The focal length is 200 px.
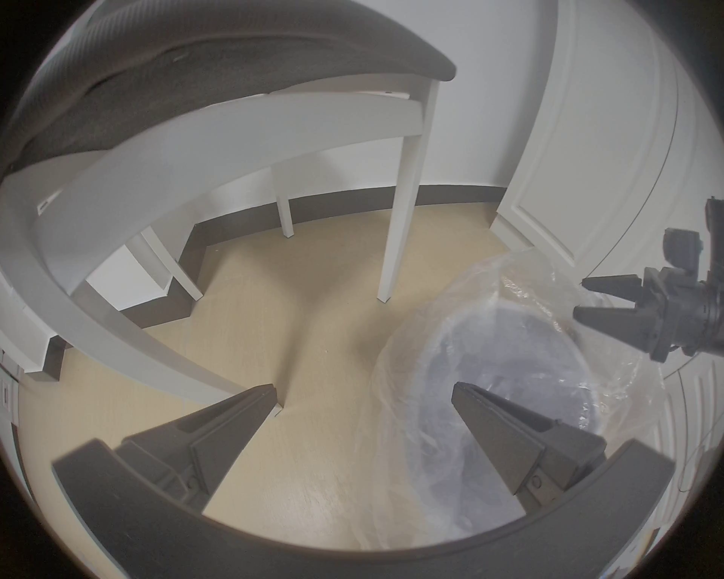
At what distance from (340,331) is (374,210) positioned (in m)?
0.501

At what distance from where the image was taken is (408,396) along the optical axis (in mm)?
130

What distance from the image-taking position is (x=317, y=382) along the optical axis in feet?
1.121

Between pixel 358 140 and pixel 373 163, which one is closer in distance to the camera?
pixel 358 140

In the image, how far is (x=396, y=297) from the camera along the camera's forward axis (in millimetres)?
471

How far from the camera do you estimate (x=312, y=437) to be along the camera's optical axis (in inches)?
11.04

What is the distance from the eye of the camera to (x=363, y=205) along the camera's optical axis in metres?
0.674

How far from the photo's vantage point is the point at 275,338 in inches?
15.28

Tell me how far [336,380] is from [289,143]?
1.184 ft

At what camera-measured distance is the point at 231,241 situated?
1.873 feet

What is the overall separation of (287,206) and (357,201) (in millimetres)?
255

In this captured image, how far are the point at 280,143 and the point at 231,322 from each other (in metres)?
0.438

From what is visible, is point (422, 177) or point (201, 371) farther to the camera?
point (422, 177)

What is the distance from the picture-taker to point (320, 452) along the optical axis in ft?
0.872

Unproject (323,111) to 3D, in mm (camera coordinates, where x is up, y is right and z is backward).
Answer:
(107, -23, -90)

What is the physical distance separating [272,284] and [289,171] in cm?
33.4

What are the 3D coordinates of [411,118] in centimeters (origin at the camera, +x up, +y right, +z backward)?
(17.6, 5.1, -15.5)

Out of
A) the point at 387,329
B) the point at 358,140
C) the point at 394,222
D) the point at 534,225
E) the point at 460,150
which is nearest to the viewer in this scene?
the point at 358,140

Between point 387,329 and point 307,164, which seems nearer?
point 387,329

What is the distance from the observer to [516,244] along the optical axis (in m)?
0.596

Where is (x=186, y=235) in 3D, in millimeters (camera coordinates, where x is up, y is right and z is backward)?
(159, -507, -433)

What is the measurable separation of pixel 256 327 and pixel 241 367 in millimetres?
93

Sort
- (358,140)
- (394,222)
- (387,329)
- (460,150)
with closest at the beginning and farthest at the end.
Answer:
(358,140) < (394,222) < (387,329) < (460,150)
